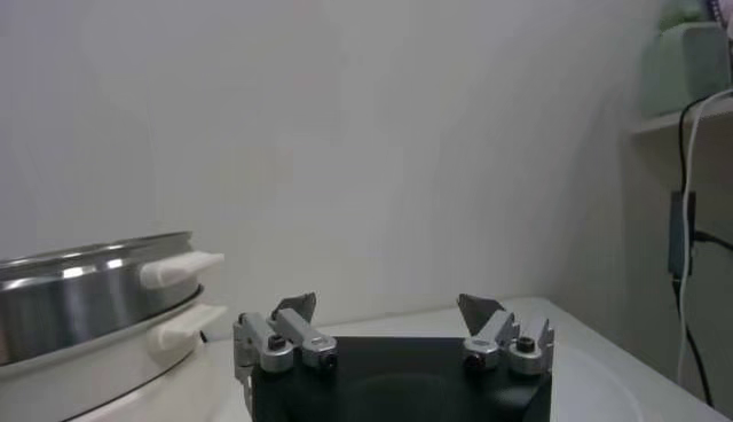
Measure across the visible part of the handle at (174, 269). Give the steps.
Physical span ≈ 8.4 cm
Edge pixels: (140, 279), (223, 257)
Apparent span = √((223 − 140)² + (279 − 257)²) = 86 px
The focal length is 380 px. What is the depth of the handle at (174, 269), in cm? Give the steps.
Depth = focal length × physical span ÷ apparent span = 380 × 8.4 ÷ 86 = 37.1 cm
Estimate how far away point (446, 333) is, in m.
0.57
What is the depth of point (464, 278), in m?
0.68
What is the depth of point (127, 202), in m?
0.68
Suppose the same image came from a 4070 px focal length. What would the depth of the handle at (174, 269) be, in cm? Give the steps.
Depth = focal length × physical span ÷ apparent span = 4070 × 8.4 ÷ 86 = 397.5 cm
